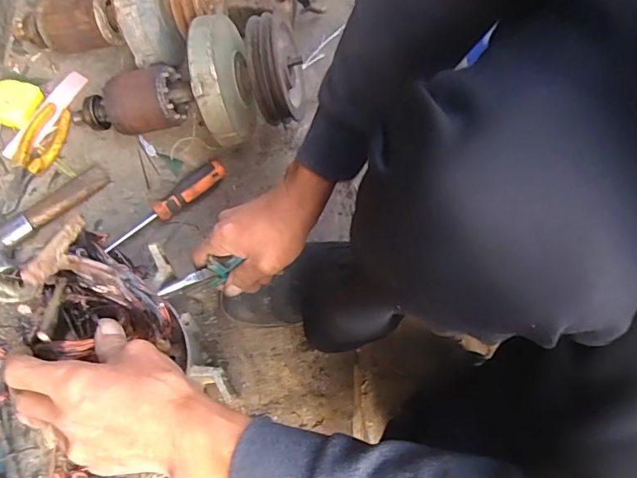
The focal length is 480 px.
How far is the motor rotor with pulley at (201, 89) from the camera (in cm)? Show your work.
Edges: (73, 115), (302, 103)
Physical size ~ 28.8 cm
Size in the image = sqrt((302 - 73)**2 + (115 - 103)**2) = 229 px
Distance from the camera = focal length * physical size / size in the image = 480 * 28.8 / 229 = 60.4 cm
